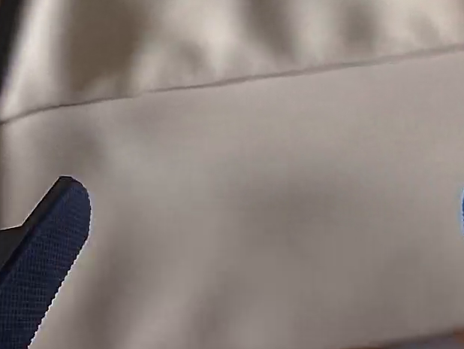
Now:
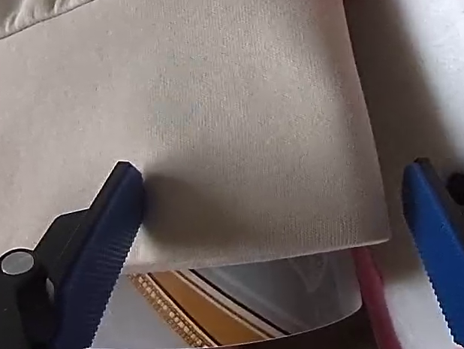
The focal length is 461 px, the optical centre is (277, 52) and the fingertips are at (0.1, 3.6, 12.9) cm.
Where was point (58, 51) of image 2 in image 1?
[373, 103]
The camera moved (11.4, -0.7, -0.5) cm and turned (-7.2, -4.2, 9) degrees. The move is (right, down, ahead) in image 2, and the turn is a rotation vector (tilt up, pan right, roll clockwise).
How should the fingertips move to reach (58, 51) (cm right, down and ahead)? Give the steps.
Match in image 1: (373, 103)
Lens distortion: large, but it mostly cancels out here
With the camera's turn undone = (373, 103) rotated by (7.2, 4.2, -9) degrees = (411, 27)
Disparity in x = 411 − 58 = 353 px
Pixels from centre = 411 − 277 = 134 px
Depth = (focal length × move right − pixels from centre × move ahead) ÷ disparity = (461 × 11.4 − 134 × (-0.5)) ÷ 353 = (5255.4 − (-67)) ÷ 353 = 5322.4 ÷ 353 = 15.1 cm
Right of the camera ≈ -7.8 cm
Down from the camera ≈ 0.0 cm
Offset = (right, down, depth) − fingertips = (-7.8, 0.0, 15.1) − (0.1, 3.6, 12.9) = (-7.9, -3.6, 2.2) cm
Between the fingers? no
